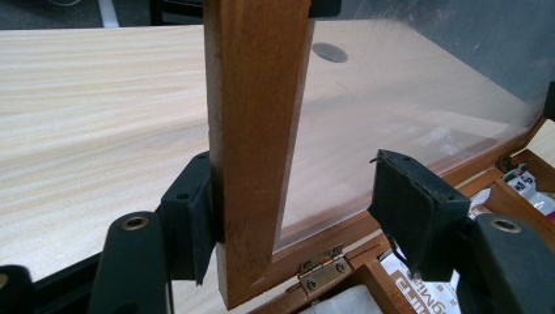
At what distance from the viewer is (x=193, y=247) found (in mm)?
70

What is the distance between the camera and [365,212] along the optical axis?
115 mm

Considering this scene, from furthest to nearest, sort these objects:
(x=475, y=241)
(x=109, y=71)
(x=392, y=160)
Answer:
(x=109, y=71) > (x=392, y=160) > (x=475, y=241)

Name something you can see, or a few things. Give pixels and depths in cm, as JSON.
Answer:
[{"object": "hinge", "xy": [321, 268], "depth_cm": 10.8}]

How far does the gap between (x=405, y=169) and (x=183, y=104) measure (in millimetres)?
205

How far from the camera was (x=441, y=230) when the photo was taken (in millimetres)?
70

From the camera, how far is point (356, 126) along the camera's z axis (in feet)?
0.29

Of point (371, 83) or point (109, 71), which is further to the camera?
point (109, 71)

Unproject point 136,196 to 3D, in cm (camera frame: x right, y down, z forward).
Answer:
(-8.8, 2.5, 17.7)

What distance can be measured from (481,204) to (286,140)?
182 mm

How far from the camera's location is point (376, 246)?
5.05 inches

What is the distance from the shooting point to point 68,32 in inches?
10.73

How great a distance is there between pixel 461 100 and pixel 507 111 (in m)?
0.08

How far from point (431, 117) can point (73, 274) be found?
13.1 cm

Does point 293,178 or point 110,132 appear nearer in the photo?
point 293,178

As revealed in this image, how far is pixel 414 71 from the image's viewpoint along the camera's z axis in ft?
0.30

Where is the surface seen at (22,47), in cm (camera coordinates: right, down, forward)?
(-21.9, -9.4, 24.2)

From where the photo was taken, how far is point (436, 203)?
0.07 meters
